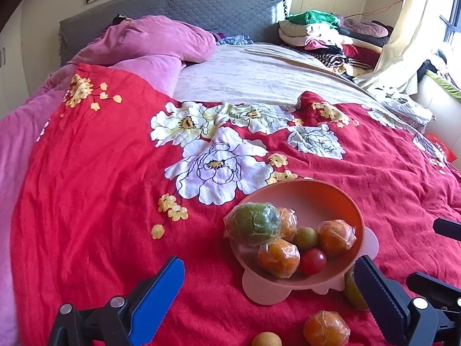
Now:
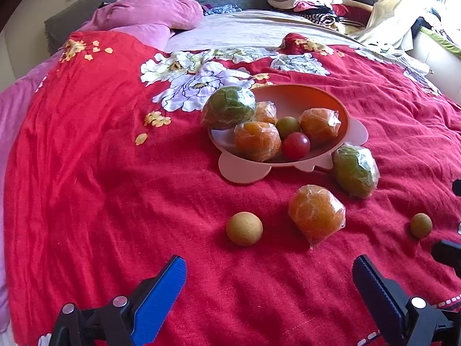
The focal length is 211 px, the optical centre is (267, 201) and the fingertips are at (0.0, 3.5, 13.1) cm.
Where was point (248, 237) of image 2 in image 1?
out of view
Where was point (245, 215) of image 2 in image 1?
[267, 335]
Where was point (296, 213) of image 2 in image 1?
[311, 339]
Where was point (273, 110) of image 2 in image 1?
[294, 220]
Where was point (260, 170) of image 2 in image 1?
[281, 293]
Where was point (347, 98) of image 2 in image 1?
[361, 190]
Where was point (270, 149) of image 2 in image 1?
[291, 272]
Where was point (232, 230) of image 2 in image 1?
out of view
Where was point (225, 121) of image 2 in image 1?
[251, 243]
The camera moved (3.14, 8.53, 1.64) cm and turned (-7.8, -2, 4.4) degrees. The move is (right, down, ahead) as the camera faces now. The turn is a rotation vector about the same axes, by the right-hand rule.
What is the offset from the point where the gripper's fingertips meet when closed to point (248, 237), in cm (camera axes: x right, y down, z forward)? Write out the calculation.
Same point in image 1: out of view, so can't triangulate
Estimated depth ≈ 14.7 cm
Right of the camera = (x - centre x) × depth / focal length = (248 - 267) × 14.7 / 211 = -1.3 cm
Down from the camera = (y - centre y) × depth / focal length = (237 - 201) × 14.7 / 211 = 2.5 cm
Offset = (right, down, depth) - fingertips = (-1.3, 2.5, 14.7) - (0.0, 3.5, 13.1) = (-1.3, -1.0, 1.6) cm
Would closing now pinch that exact spot? no
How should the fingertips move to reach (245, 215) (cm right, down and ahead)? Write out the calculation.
Same point in image 1: (267, 335)
Lens distortion: too large to triangulate
Estimated depth ≈ 15.4 cm
Right of the camera = (x - centre x) × depth / focal length = (245 - 267) × 15.4 / 211 = -1.6 cm
Down from the camera = (y - centre y) × depth / focal length = (215 - 201) × 15.4 / 211 = 1.0 cm
Offset = (right, down, depth) - fingertips = (-1.6, 1.0, 15.4) - (0.0, 3.5, 13.1) = (-1.6, -2.5, 2.3) cm
Would closing now pinch that exact spot? no
